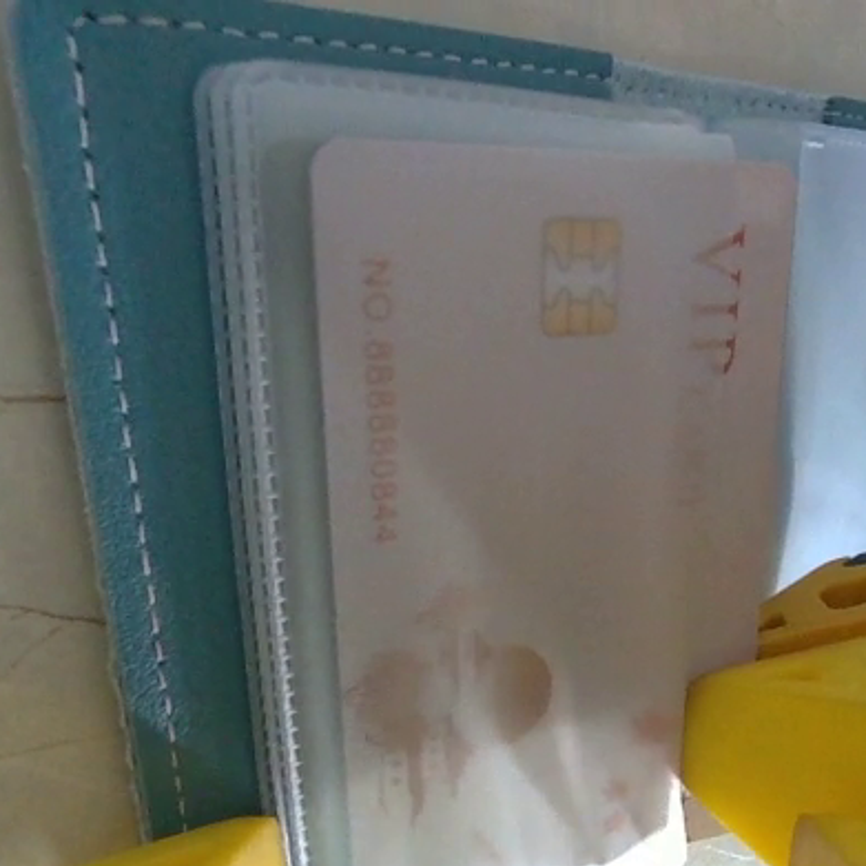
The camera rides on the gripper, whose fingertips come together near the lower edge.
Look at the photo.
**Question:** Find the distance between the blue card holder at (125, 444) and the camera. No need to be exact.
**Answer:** Around 0.08 metres.

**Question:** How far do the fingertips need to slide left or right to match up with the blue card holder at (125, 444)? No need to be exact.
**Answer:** 0.04 metres to the left to line up with the blue card holder at (125, 444).

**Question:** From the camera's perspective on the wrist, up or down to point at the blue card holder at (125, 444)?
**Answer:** Should be up.

